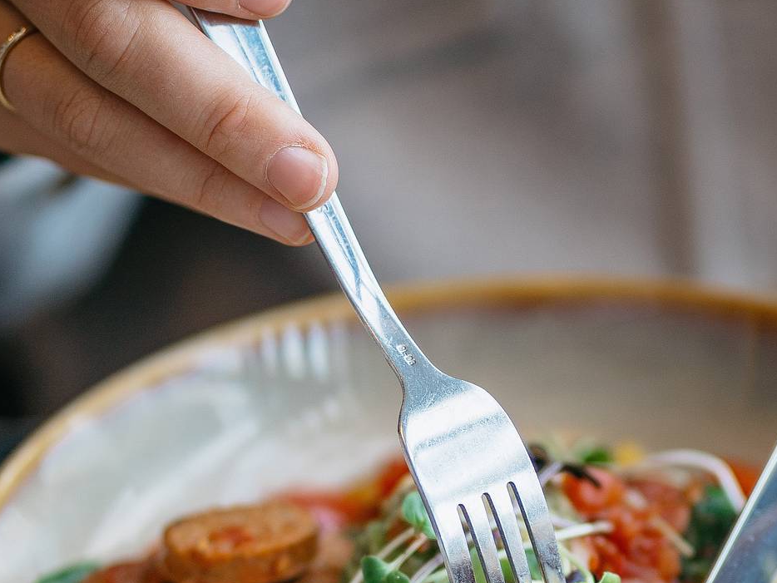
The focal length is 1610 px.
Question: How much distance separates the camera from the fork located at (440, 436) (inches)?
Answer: About 11.8 inches.

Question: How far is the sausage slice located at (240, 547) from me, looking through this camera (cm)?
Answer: About 33.9 centimeters.

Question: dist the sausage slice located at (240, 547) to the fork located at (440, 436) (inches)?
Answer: About 2.5 inches.

